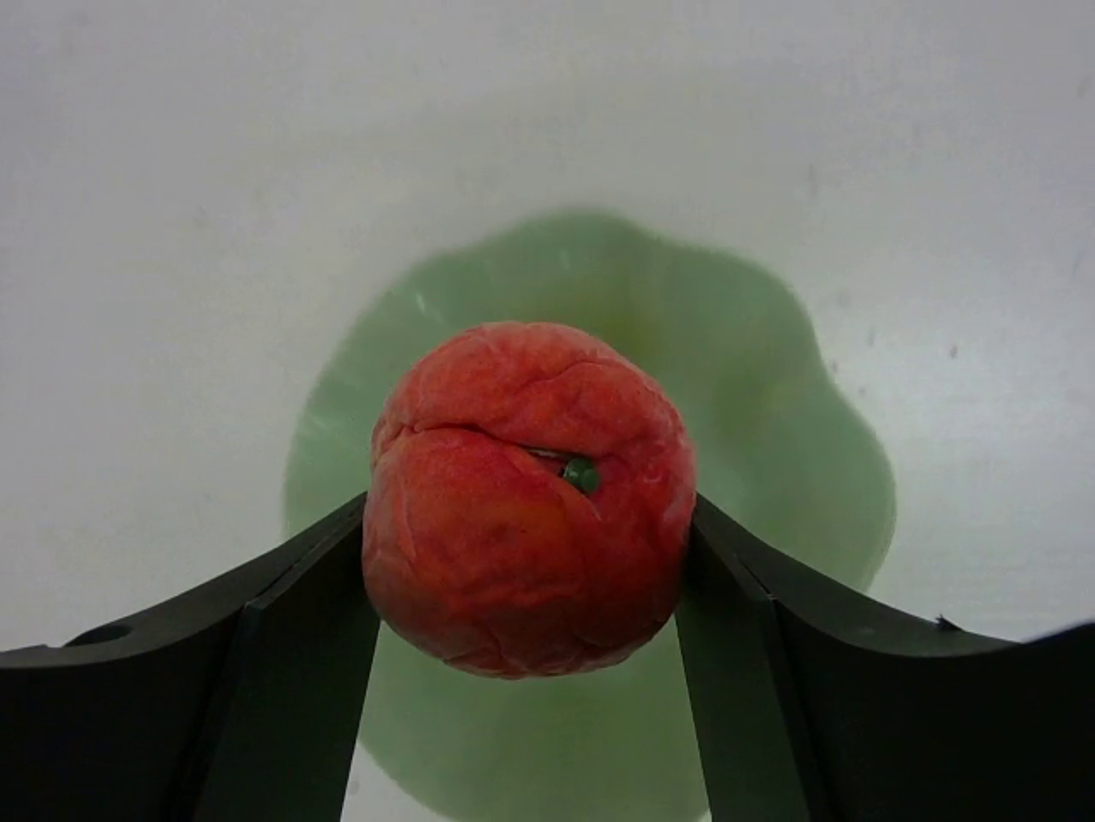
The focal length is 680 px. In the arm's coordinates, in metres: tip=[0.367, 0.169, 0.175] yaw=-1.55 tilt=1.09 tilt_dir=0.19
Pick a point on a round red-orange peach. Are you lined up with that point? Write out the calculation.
Round red-orange peach: pixel (531, 497)
Spot straight below the gripper: (527, 504)
Offset right in the image ≈ 0.016 m
Offset up in the image ≈ -0.002 m
Image right, in the arm's axes = (cos(yaw), sin(yaw)) = (cos(-1.55), sin(-1.55)) = (0.021, -1.000)
Image up, in the arm's axes = (-sin(yaw), cos(yaw)) = (1.000, 0.021)
Move = offset right × image right + offset up × image up = 0.016 × (0.021, -1.000) + (-0.002) × (1.000, 0.021) = (-0.002, -0.016) m
Target = tip + move = (0.367, 0.169) + (-0.002, -0.016) = (0.365, 0.153) m
Distance to move = √((-0.002)² + (-0.016)²) = 0.016 m
Lined up (within 0.02 m)? 0.016 < 0.02, so yes
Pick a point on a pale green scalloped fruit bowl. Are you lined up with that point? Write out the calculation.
Pale green scalloped fruit bowl: pixel (804, 428)
Spot straight below the gripper: (527, 504)
Offset right in the image ≈ 0.063 m
Offset up in the image ≈ 0.030 m
Image right, in the arm's axes = (cos(yaw), sin(yaw)) = (cos(-1.55), sin(-1.55)) = (0.021, -1.000)
Image up, in the arm's axes = (-sin(yaw), cos(yaw)) = (1.000, 0.021)
Move = offset right × image right + offset up × image up = 0.063 × (0.021, -1.000) + 0.030 × (1.000, 0.021) = (0.031, -0.062) m
Target = tip + move = (0.367, 0.169) + (0.031, -0.062) = (0.398, 0.107) m
Distance to move = √(0.031² + (-0.062)²) = 0.069 m
Lined up (within 0.02 m)? 0.069 ≥ 0.02, so no
